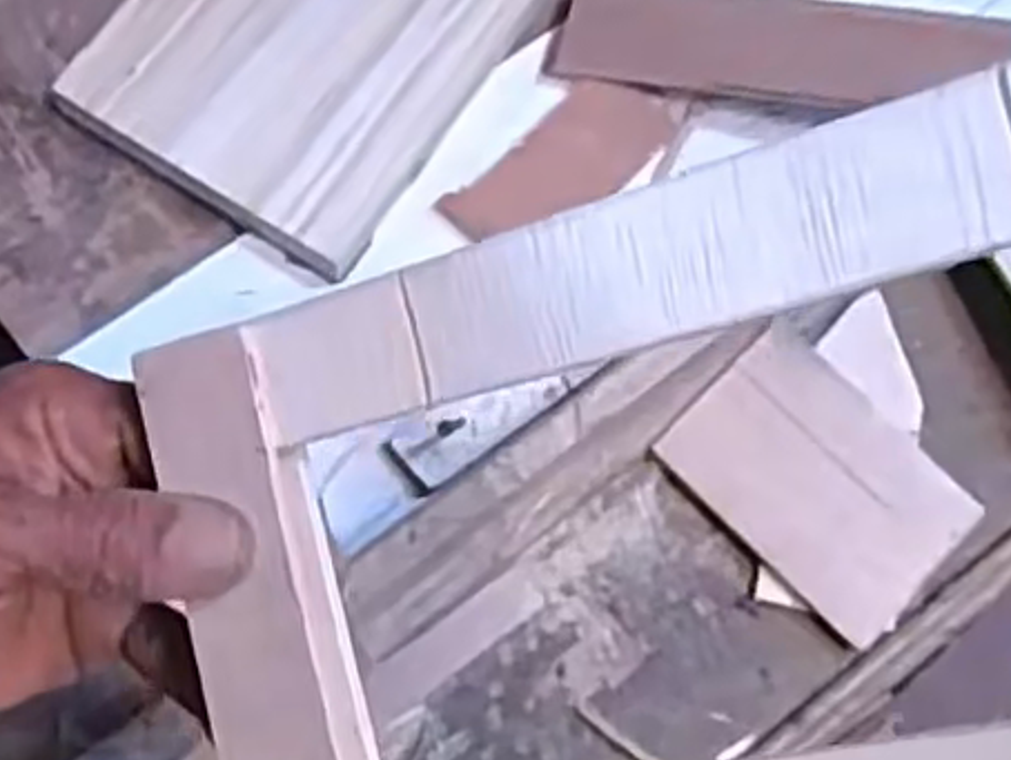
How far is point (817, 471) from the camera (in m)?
0.506
